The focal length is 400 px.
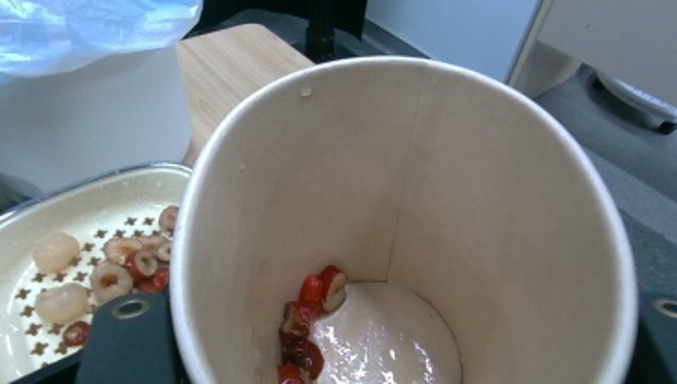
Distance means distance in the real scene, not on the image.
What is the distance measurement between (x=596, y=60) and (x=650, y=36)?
149mm

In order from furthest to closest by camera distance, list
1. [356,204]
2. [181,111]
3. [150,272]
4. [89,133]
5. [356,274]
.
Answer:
[181,111] → [89,133] → [150,272] → [356,274] → [356,204]

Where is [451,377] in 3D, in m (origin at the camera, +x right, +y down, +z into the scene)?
(0.040, 0.067, 0.141)

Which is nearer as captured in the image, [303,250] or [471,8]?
[303,250]

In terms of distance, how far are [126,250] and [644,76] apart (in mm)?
1435

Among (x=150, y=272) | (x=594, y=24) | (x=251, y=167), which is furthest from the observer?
(x=594, y=24)

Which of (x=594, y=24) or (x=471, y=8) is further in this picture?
(x=471, y=8)

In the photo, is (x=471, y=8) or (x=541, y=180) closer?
(x=541, y=180)

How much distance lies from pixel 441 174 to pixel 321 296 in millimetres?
69

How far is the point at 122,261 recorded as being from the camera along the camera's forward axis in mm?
225

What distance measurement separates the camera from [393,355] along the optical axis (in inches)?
5.79

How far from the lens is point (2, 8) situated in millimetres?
209

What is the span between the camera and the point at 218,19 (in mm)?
1718

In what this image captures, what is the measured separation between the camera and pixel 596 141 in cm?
152.7

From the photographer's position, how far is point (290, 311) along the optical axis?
0.469 ft

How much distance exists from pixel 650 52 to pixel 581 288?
141.3cm

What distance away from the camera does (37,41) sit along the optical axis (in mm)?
220

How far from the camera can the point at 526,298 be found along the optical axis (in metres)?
0.091

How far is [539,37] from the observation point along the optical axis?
1.360 meters

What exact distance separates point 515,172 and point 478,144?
0.011 metres

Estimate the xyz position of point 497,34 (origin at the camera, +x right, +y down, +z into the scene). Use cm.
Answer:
(57.2, -56.8, 145.0)

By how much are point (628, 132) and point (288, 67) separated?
1.572 meters

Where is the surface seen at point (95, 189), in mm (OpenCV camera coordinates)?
(-151, -2, 249)
